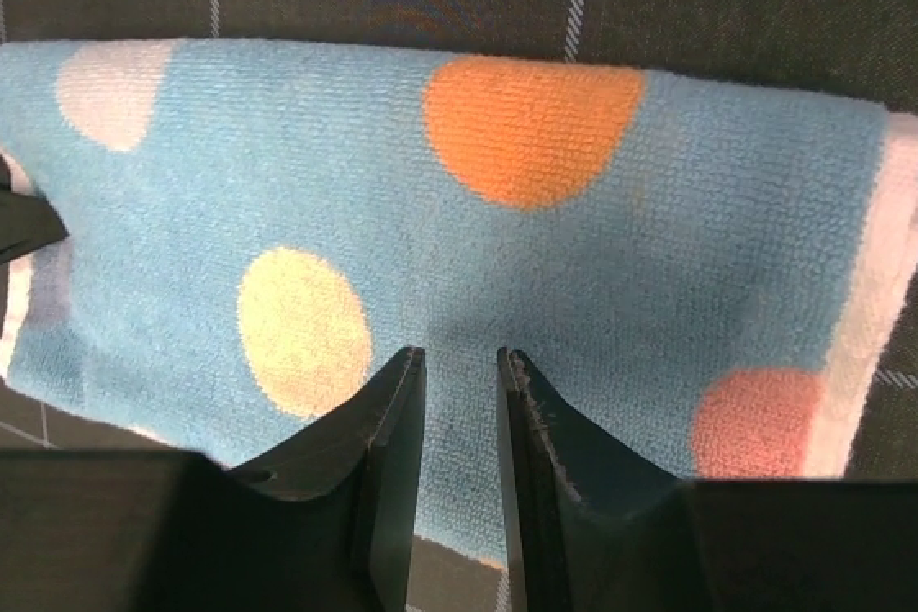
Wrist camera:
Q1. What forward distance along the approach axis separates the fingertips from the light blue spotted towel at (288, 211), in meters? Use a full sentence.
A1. The forward distance from the fingertips along the gripper's axis to the light blue spotted towel at (288, 211) is 0.043 m.

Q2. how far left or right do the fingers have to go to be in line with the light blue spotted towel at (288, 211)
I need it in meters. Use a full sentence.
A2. The lateral move that lines the hand up with the light blue spotted towel at (288, 211) is 0.046 m to the left.

